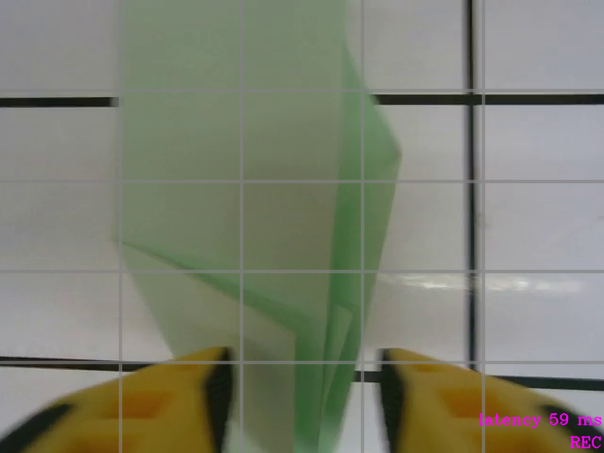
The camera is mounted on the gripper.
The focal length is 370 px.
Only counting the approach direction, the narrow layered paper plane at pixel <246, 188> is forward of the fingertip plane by 60 mm.
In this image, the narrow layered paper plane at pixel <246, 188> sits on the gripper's left.
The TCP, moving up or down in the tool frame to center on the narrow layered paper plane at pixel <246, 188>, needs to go 25 mm up.
